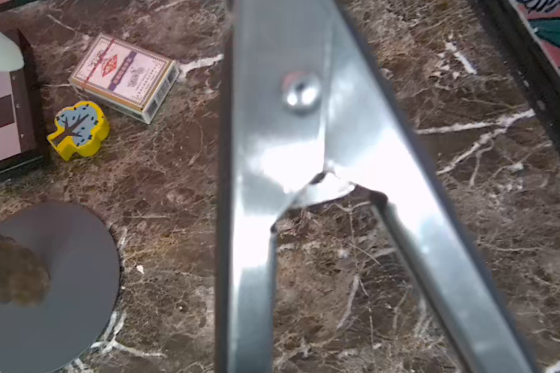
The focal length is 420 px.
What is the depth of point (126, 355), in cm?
33.4
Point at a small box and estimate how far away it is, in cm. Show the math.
Location: (121, 74)
Edges: (86, 53), (165, 96)
Span in pixels = √((165 - 86)² + (96 - 53)²) = 90 px
Physical span ≈ 9.3 cm
Depth = focal length · physical span / span in pixels = 420 · 9.3 / 90 = 43.4 cm
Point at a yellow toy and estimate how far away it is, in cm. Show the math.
Location: (84, 128)
Edges: (51, 145), (106, 117)
Span in pixels = √((106 - 51)² + (145 - 117)²) = 62 px
Physical span ≈ 5.6 cm
Depth = focal length · physical span / span in pixels = 420 · 5.6 / 62 = 37.9 cm
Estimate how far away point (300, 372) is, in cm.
31.5
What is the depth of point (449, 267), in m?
0.065
